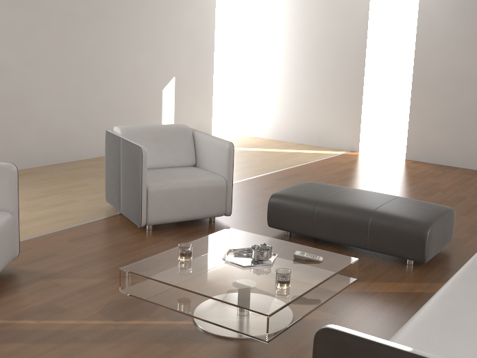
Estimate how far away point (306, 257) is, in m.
3.317
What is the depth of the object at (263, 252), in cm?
328.0
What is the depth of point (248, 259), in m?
3.288
